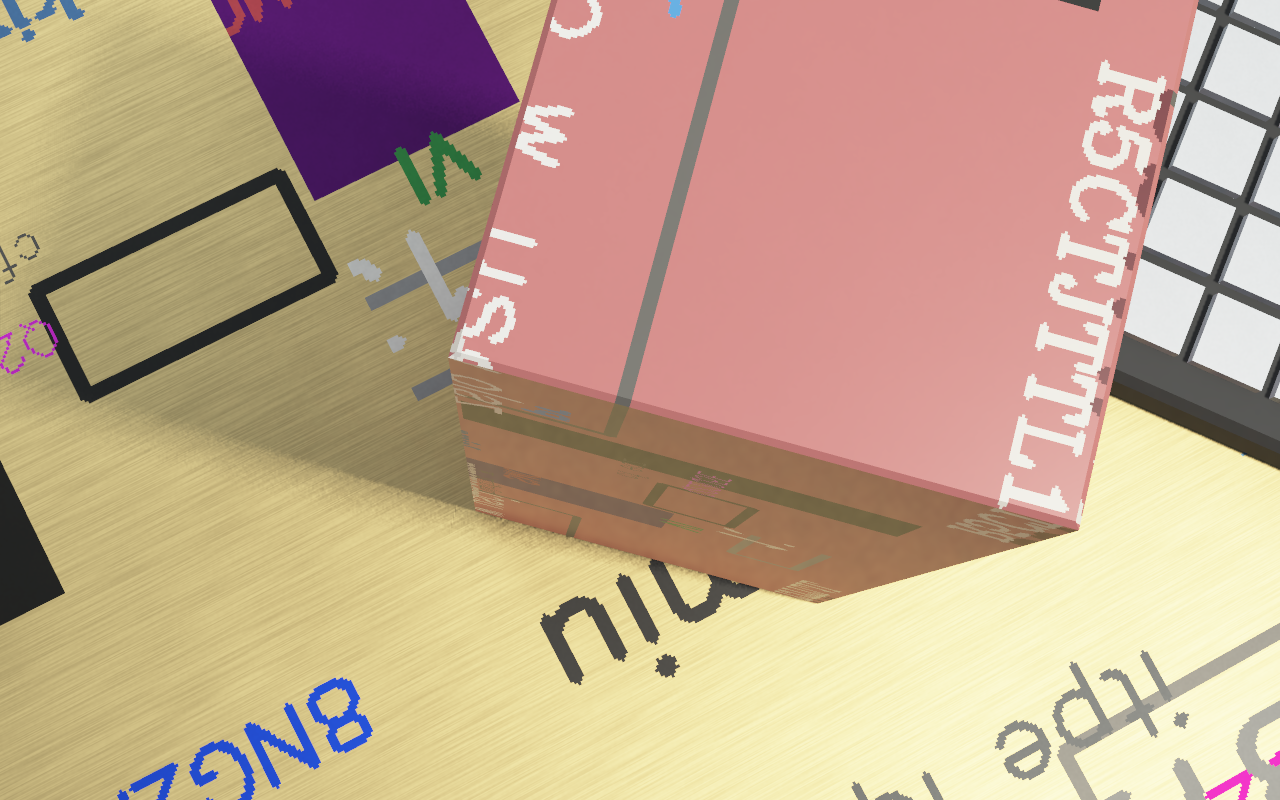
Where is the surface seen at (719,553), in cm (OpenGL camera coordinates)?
(1.5, -2.9, -35.0)

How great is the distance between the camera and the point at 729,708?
395mm

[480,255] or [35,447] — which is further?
[35,447]

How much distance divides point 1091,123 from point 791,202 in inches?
1.48

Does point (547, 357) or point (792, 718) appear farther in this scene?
point (792, 718)

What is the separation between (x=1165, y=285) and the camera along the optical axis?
1.308ft

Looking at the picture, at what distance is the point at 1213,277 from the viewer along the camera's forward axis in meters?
0.403

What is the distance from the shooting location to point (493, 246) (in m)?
0.216

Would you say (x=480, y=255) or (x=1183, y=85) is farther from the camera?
(x=1183, y=85)

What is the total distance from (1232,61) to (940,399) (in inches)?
8.85

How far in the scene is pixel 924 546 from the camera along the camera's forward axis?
10.43 inches

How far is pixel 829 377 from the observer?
0.710ft

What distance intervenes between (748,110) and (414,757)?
0.209 m

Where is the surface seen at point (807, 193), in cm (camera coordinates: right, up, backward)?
(2.0, 2.4, -21.9)

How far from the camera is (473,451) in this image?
29.5 centimetres

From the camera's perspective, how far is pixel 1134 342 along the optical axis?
399mm

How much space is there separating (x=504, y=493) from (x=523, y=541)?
53 mm

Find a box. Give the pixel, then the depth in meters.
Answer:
[814,278], 0.218 meters
